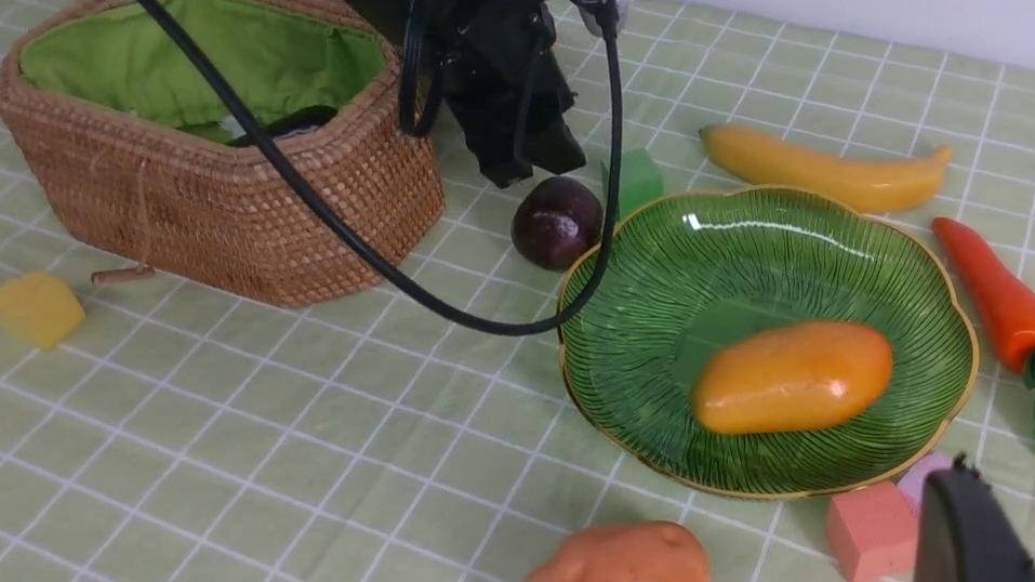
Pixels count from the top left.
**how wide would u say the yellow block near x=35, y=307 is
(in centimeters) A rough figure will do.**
That'd be about 5 cm.

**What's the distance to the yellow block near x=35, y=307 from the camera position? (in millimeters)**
Looks like 625 mm.

